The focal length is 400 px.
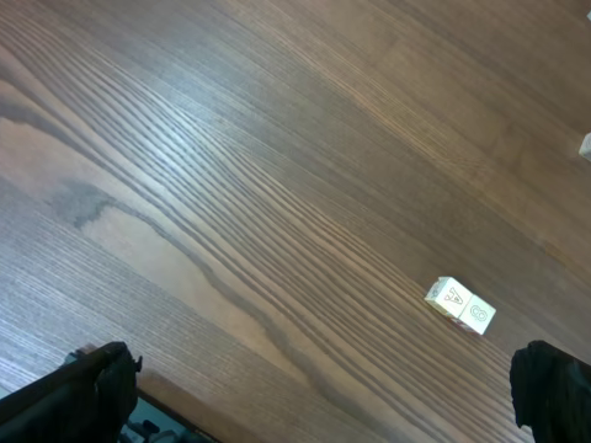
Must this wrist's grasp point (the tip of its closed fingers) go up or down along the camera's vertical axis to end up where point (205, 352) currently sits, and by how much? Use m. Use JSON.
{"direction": "down", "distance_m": 0.089}

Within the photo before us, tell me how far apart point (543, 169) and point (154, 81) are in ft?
1.447

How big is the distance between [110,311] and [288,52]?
315 millimetres

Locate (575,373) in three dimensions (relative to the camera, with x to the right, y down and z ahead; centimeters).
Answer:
(5.3, 2.9, 7.1)

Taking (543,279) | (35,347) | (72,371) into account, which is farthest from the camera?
(543,279)

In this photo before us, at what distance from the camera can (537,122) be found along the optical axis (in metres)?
0.454

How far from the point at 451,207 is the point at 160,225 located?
30.2 cm

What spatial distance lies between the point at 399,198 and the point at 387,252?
0.198 ft

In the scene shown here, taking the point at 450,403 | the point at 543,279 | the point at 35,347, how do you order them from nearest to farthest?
the point at 35,347 < the point at 450,403 < the point at 543,279

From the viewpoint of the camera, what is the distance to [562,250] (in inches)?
17.07

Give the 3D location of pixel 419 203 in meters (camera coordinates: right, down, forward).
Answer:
(0.134, -0.019, 0.423)

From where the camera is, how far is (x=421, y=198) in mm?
424

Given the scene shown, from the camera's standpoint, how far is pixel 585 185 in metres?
0.449

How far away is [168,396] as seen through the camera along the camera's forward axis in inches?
14.72

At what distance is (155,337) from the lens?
1.246 feet

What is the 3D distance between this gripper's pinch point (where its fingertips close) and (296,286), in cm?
30.5

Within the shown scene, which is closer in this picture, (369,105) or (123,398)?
(123,398)

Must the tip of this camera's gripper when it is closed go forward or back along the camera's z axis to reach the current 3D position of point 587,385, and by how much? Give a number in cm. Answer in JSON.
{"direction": "back", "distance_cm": 2.8}

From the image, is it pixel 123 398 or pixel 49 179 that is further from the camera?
pixel 49 179

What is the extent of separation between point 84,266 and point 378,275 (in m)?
0.281

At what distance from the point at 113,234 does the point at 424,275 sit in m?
0.310

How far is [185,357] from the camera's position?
0.380m

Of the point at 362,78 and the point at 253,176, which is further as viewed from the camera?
the point at 362,78

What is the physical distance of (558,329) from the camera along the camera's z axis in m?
0.419

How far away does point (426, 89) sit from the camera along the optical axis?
444mm

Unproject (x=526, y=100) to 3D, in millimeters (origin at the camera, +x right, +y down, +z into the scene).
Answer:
(278, -146, 456)

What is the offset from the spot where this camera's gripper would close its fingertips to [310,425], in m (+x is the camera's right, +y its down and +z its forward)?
(0.008, 0.161, 0.286)
